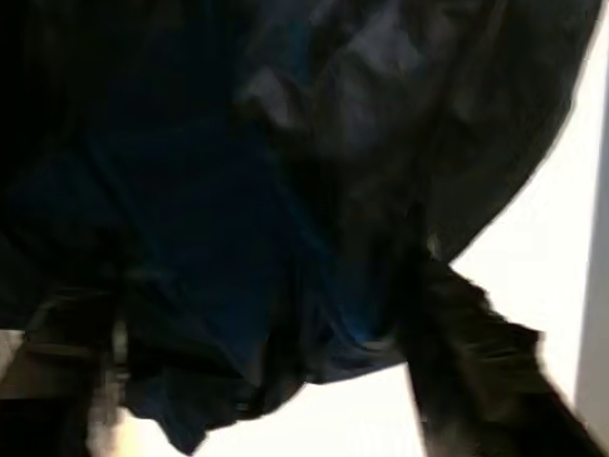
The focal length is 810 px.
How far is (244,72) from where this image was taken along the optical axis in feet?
0.48

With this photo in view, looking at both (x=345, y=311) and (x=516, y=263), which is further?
(x=516, y=263)

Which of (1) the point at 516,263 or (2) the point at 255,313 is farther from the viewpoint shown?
(1) the point at 516,263

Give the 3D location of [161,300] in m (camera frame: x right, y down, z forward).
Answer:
(-0.030, 0.015, 0.167)

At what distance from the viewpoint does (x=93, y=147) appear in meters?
0.15

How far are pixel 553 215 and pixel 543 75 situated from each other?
0.08 meters

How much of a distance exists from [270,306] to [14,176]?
0.06 meters

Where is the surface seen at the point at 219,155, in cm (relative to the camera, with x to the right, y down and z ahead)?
(-1.7, -1.3, 15.3)

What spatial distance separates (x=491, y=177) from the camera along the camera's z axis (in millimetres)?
200

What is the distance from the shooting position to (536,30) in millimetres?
192

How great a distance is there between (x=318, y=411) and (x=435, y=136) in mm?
158

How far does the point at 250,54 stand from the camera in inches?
5.69

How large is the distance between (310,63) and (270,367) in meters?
0.07

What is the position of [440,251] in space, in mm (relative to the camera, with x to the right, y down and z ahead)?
(29, 6, 186)

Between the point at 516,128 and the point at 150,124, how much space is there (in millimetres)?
91

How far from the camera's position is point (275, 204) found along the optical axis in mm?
154

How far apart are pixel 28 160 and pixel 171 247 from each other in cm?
3.3

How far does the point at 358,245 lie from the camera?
152mm

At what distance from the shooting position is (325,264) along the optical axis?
150mm

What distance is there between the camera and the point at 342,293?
152mm
